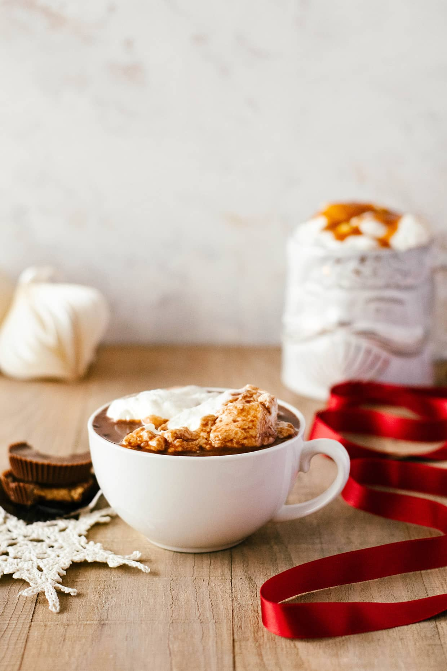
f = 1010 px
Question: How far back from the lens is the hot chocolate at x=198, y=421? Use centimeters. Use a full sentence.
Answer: The hot chocolate at x=198, y=421 has a depth from the camera of 50.7 centimetres.

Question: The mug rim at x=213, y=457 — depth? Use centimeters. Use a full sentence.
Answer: Seen from the camera, the mug rim at x=213, y=457 lies at a depth of 48.4 centimetres.

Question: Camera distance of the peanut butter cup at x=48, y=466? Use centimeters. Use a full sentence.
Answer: The camera is separated from the peanut butter cup at x=48, y=466 by 56.3 centimetres.

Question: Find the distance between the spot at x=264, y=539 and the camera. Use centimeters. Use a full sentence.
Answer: By my estimate, the spot at x=264, y=539 is 54.5 centimetres from the camera.

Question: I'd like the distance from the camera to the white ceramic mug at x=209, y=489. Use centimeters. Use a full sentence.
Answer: The estimated depth of the white ceramic mug at x=209, y=489 from the camera is 49.0 centimetres.

